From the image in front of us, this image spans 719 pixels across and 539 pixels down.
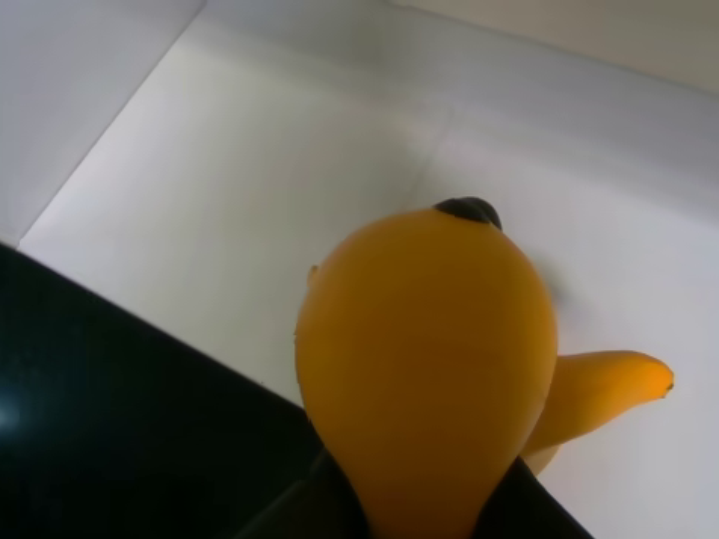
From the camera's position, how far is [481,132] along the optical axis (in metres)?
0.215

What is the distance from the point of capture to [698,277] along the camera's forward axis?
0.174 m

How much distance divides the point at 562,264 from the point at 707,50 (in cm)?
10.7

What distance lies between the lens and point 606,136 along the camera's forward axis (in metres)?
0.202

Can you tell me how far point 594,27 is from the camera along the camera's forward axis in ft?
0.676

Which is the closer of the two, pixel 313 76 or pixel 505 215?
pixel 505 215

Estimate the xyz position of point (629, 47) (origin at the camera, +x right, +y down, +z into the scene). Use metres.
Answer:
(0.118, -0.097, 0.205)

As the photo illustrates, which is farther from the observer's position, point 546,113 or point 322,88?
point 322,88

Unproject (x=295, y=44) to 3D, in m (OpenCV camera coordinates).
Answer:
(-0.033, -0.116, 0.255)

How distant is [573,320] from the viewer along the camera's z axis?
0.585 feet

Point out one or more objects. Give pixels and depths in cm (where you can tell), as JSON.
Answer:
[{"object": "white shelf floor", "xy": [225, 194], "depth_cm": 22.9}, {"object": "orange toy", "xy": [429, 360]}]

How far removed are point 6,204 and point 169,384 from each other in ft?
0.373

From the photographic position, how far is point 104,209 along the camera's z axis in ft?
0.782

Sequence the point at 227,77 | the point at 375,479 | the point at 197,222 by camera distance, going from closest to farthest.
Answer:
the point at 375,479 < the point at 197,222 < the point at 227,77

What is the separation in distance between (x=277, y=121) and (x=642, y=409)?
0.649 feet

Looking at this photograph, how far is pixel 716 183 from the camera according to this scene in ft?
0.607

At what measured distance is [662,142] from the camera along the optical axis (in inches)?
7.71

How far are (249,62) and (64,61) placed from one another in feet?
0.272
